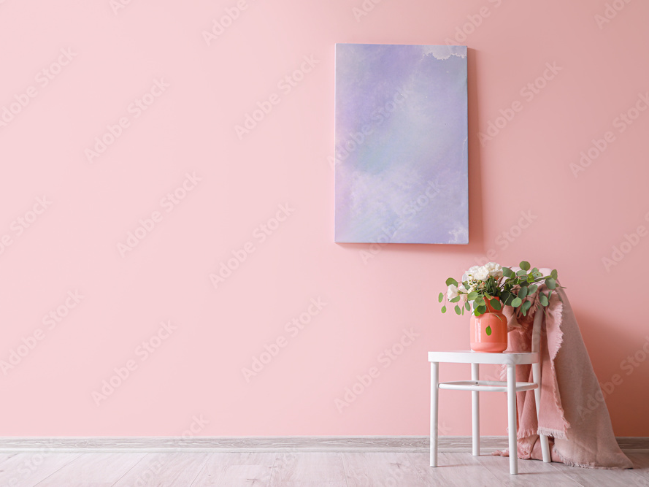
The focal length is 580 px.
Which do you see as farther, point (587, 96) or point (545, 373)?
point (587, 96)

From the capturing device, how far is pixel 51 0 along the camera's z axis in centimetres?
239

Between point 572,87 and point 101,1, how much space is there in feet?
6.63

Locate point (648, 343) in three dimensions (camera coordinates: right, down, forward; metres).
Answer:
(1.33, 0.41, 2.38)

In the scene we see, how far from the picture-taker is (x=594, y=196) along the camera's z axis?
2427 millimetres

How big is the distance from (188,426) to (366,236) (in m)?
1.03

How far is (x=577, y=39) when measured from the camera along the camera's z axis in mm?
2475

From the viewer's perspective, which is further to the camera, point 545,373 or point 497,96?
point 497,96

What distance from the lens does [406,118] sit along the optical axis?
2392 millimetres

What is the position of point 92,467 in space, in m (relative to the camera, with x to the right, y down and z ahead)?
(-0.81, 0.78, 2.01)

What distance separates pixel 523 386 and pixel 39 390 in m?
1.82

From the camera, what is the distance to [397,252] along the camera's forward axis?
2.38m

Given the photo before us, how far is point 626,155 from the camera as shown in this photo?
2.45 meters

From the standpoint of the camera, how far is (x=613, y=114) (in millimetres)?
2455

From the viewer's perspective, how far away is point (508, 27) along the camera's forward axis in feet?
8.10

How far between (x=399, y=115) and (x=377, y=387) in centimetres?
112

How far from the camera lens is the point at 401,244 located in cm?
238

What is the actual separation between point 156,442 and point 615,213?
2.09m

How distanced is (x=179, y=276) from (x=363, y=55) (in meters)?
1.19

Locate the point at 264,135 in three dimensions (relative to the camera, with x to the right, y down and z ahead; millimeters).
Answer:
(-249, -449, 2390)

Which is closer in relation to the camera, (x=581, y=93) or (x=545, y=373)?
(x=545, y=373)
